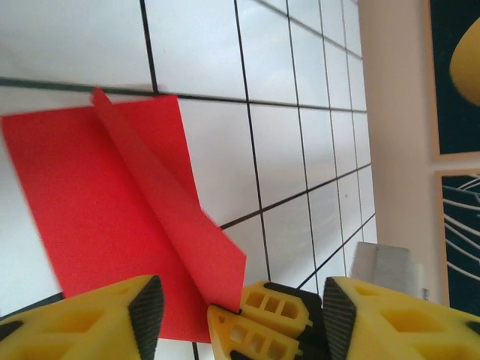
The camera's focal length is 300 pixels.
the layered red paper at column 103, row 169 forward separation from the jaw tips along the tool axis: 0.08m.
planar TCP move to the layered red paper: Left by 0.07m; up by 0.01m.
